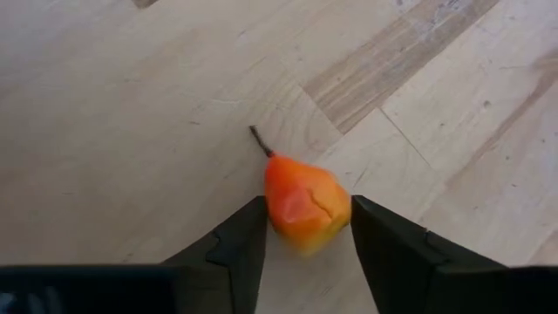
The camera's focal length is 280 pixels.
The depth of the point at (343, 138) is 11.6 cm.
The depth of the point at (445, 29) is 13.0 cm.
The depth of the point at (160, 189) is 10.3 cm.
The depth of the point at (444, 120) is 12.3 cm.
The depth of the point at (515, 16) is 13.7 cm.
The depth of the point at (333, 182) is 9.3 cm.
